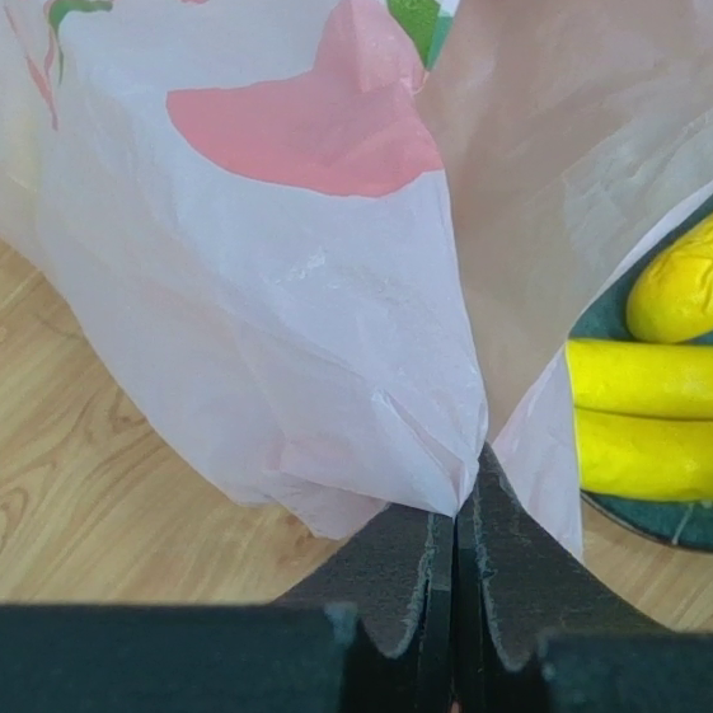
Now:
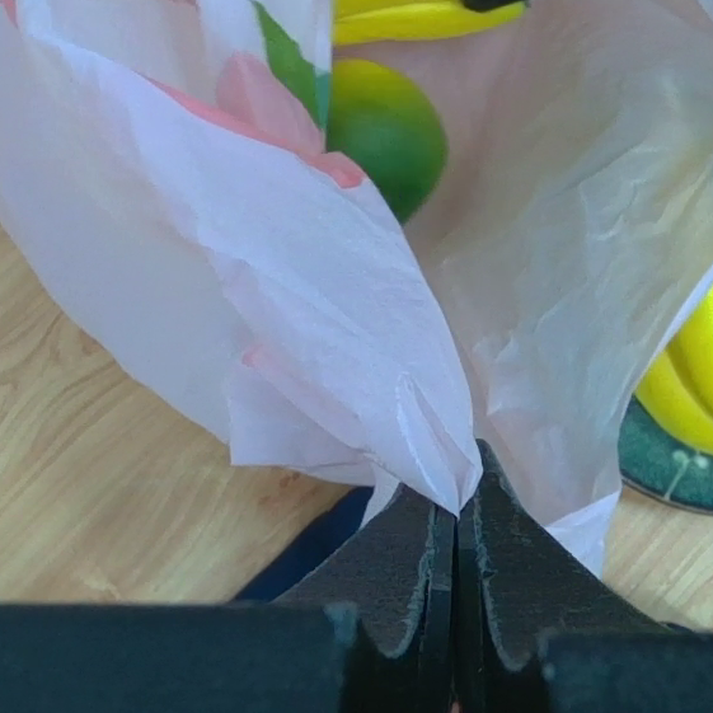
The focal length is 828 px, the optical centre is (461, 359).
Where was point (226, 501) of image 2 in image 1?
[247, 562]
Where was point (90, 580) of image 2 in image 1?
hidden
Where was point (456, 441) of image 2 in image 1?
moved
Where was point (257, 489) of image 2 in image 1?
[275, 550]
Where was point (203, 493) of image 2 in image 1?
[226, 556]
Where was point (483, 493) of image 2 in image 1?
on the gripper
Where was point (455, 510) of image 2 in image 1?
on the gripper
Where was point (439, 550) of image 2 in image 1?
on the gripper
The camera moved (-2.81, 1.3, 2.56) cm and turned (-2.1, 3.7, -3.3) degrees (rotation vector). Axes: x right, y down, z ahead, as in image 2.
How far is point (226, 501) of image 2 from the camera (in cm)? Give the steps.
In image 1: (247, 562)
Lens distortion: small
Corrected for the turn = (247, 562) rotated by (2.1, -3.7, 3.3) degrees = (180, 519)
Disparity in x = 180 - 226 = -46 px
Pixels from centre = 180 - 461 = -281 px
Depth = (focal length · move right - pixels from centre · move ahead) / disparity = (828 · (-2.81) - (-281) · 2.56) / (-46) = (-2326.68 - (-719.36)) / (-46) = -1607.32 / (-46) = 34.9 cm
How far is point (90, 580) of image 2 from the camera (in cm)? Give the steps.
In image 1: hidden, so can't triangulate
Depth by eye ≈ 34.5 cm
